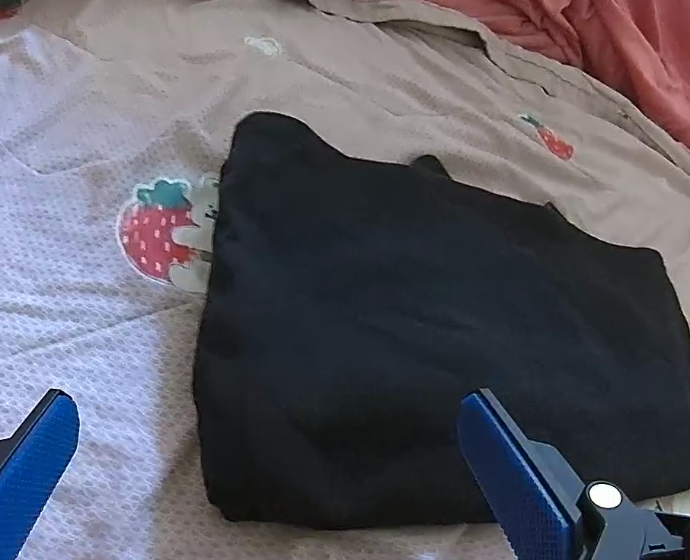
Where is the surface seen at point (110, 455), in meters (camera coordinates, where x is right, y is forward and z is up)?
(-0.095, 0.168, -0.075)

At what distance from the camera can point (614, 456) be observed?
24.0cm

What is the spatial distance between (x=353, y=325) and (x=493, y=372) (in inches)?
3.16

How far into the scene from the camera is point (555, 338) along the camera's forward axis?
281 mm

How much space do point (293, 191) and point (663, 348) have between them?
321 millimetres

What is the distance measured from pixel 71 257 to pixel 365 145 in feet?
0.733

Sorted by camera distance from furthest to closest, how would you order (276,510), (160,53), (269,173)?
(160,53), (269,173), (276,510)

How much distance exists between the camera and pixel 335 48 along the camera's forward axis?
16.23 inches

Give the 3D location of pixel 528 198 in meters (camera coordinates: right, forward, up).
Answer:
(0.162, 0.385, 0.069)

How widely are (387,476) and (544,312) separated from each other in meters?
0.163

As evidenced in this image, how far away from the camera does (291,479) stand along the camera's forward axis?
0.174 m

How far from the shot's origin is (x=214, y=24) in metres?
0.370

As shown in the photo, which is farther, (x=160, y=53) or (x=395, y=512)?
(x=160, y=53)

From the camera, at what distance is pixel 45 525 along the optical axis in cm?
13.9

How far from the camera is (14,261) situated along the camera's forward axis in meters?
0.199

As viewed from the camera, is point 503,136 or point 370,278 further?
point 503,136

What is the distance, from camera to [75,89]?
10.81 inches

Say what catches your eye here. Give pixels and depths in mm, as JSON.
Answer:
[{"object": "black garment", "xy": [419, 316], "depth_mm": 243}]
